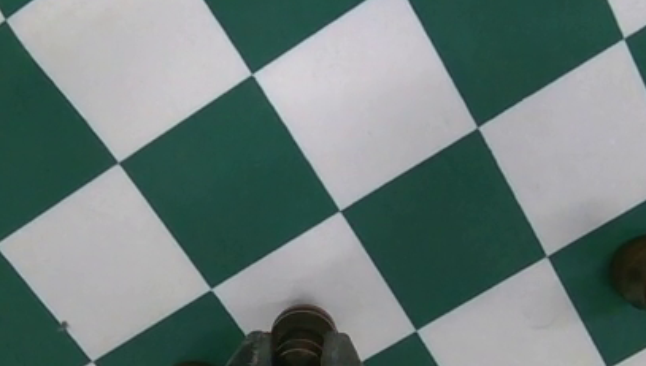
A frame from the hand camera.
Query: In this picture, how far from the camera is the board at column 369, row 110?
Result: It's roughly 0.157 m from the lens.
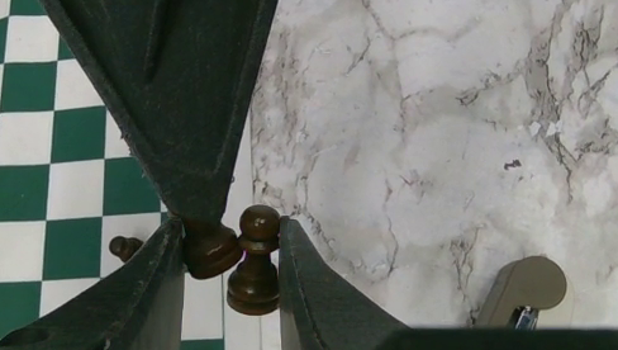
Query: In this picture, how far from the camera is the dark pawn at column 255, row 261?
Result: It's roughly 0.143 m from the lens.
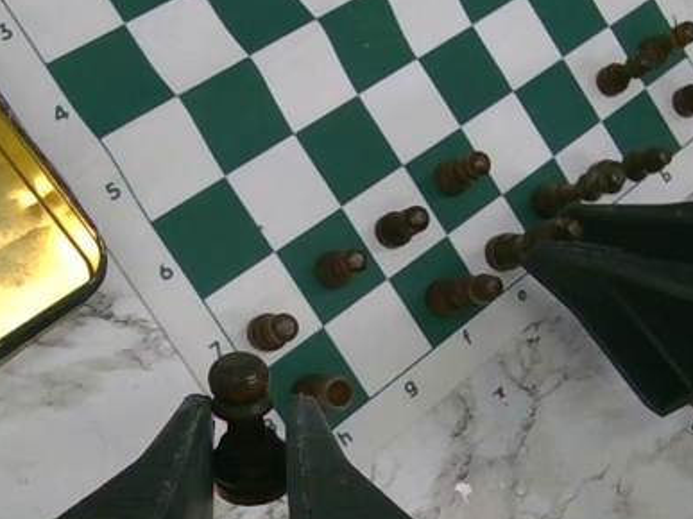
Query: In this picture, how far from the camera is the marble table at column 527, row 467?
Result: It's roughly 0.352 m from the lens.
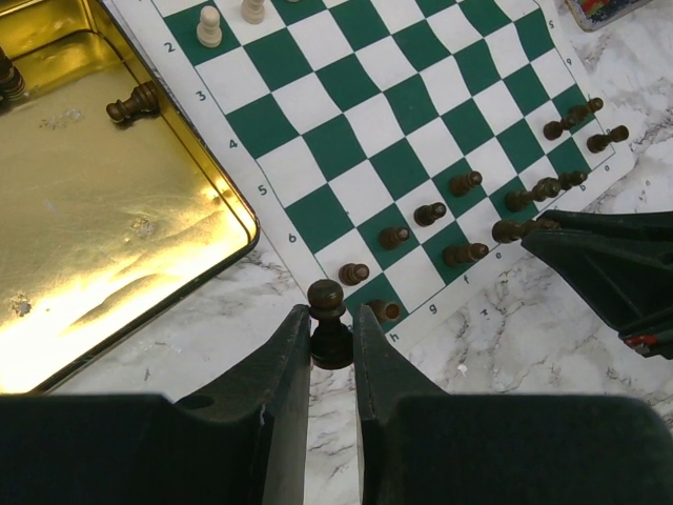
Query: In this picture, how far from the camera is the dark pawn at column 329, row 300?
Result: It's roughly 0.138 m from the lens.
